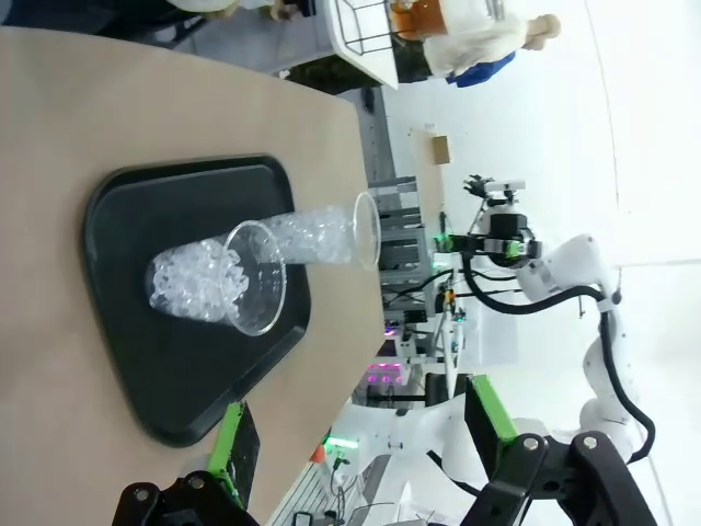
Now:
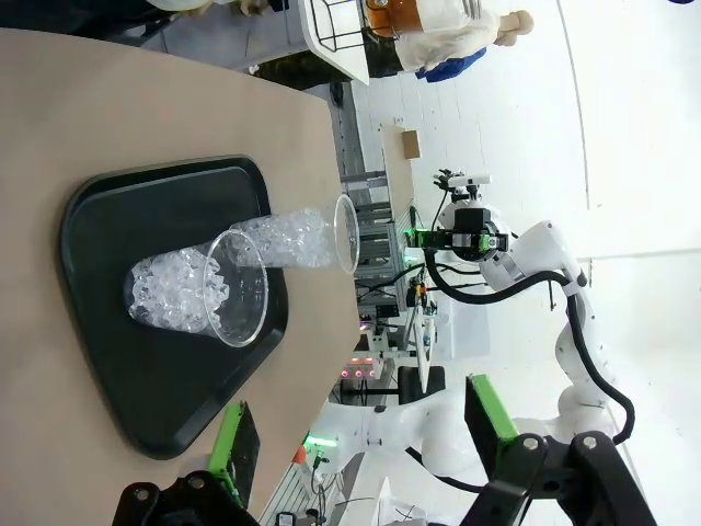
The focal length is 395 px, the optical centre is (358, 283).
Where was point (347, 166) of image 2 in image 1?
[378, 171]
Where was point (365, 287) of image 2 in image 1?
[393, 292]
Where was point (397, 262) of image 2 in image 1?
[426, 267]
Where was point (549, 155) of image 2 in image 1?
[579, 161]
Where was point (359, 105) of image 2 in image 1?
[390, 111]
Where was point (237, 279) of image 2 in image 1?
[256, 271]
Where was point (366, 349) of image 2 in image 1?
[393, 354]
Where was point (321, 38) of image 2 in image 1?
[347, 42]
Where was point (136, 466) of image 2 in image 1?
[150, 452]
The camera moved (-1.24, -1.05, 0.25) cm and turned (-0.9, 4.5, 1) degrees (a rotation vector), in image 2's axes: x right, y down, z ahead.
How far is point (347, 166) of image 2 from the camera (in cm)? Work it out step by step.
Match in image 1: (378, 171)
Lens distortion: small
Without the rotation = (378, 171) rotated by (0.9, -4.5, -1) degrees = (345, 164)
Disparity in x = 345 − 347 = -2 px, too small to triangulate
Estimated depth ≈ 405.4 cm
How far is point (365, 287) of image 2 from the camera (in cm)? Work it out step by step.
Match in image 1: (393, 292)
Lens distortion: small
Without the rotation = (393, 292) rotated by (0.9, -4.5, -1) degrees = (362, 285)
Disparity in x = 362 − 365 = -3 px, too small to triangulate
Estimated depth ≈ 287.3 cm
